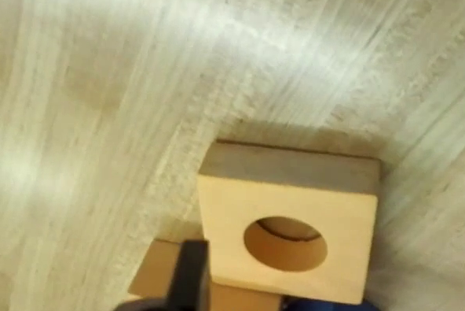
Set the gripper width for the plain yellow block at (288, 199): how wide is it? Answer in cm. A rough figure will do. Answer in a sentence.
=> To fit around the plain yellow block at (288, 199), the fingers should spread 8 cm.
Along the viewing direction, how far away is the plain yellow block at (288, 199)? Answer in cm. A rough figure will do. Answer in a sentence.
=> The plain yellow block at (288, 199) sits 24 cm from the camera.
